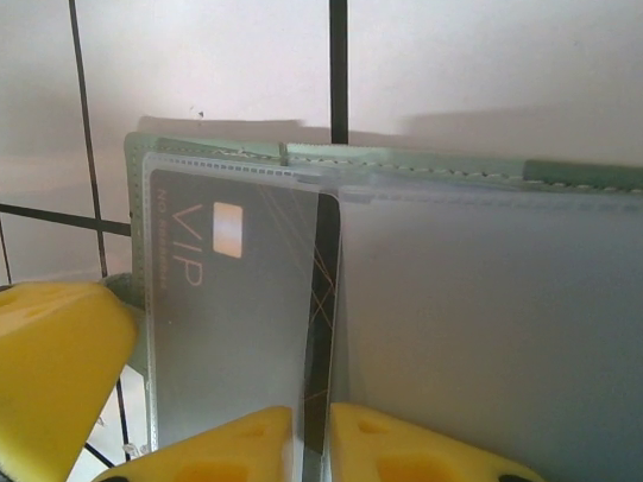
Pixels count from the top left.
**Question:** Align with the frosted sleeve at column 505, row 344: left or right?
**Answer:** Right

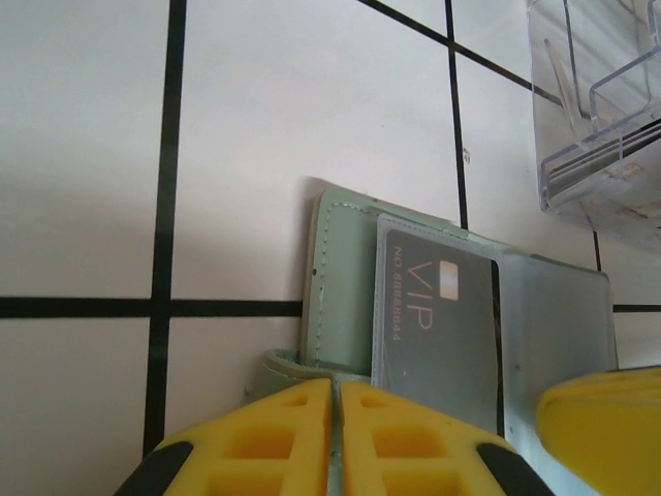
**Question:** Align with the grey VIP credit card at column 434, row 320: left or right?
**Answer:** Right

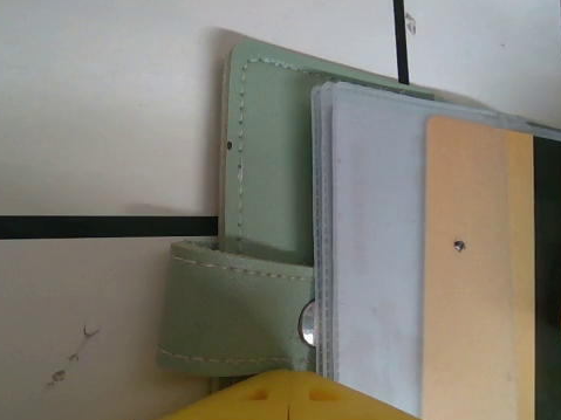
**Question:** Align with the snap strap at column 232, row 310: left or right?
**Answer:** Left

